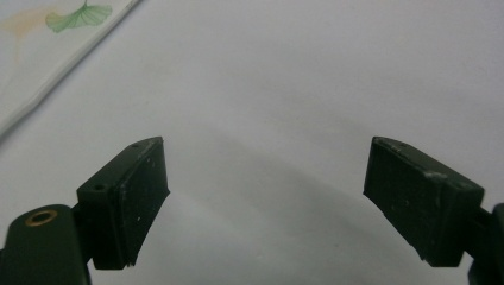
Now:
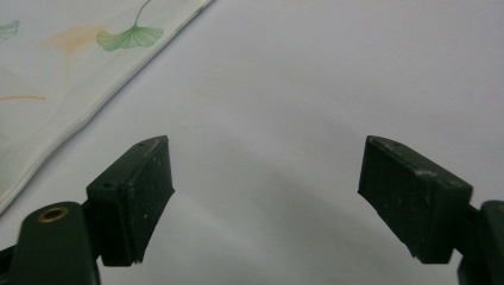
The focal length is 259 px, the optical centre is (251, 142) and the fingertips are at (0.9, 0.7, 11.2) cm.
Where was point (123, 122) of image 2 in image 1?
[72, 103]
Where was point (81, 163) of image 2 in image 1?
[31, 147]
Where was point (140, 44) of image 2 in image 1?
[88, 23]
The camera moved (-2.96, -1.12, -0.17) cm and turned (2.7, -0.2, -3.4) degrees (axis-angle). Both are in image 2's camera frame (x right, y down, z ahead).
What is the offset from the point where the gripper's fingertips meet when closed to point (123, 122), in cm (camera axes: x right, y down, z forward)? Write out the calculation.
In image 1: (72, 103)
Lens distortion: small
Corrected for the turn = (72, 103) rotated by (-2.7, 0.2, 3.4) degrees = (77, 105)
Parallax in x = 77 − 123 = -46 px
Pixels from centre = 77 − 251 = -174 px
Depth = (focal length × move right − pixels from centre × move ahead) / parallax = (259 × (-2.96) − (-174) × (-0.17)) / (-46) = (-766.64 − 29.58) / (-46) = -796.22 / (-46) = 17.3 cm
Right of the camera = (x − centre x) × depth / focal length = (123 − 251) × 17.3 / 259 = -8.5 cm
Down from the camera = (y − centre y) × depth / focal length = (122 − 142) × 17.3 / 259 = -1.3 cm
Offset = (right, down, depth) − fingertips = (-8.5, -1.3, 17.3) − (0.9, 0.7, 11.2) = (-9.4, -2.0, 6.1) cm
Between the fingers? no
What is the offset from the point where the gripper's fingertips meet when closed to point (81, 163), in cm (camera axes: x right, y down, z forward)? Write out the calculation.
In image 1: (31, 147)
Lens distortion: small
Corrected for the turn = (31, 147) rotated by (-2.7, 0.2, 3.4) degrees = (32, 146)
Parallax in x = 32 − 81 = -49 px
Pixels from centre = 32 − 251 = -219 px
Depth = (focal length × move right − pixels from centre × move ahead) / parallax = (259 × (-2.96) − (-219) × (-0.17)) / (-49) = (-766.64 − 37.23) / (-49) = -803.87 / (-49) = 16.4 cm
Right of the camera = (x − centre x) × depth / focal length = (81 − 251) × 16.4 / 259 = -10.8 cm
Down from the camera = (y − centre y) × depth / focal length = (163 − 142) × 16.4 / 259 = 1.3 cm
Offset = (right, down, depth) − fingertips = (-10.8, 1.3, 16.4) − (0.9, 0.7, 11.2) = (-11.7, 0.6, 5.2) cm
Between the fingers? no
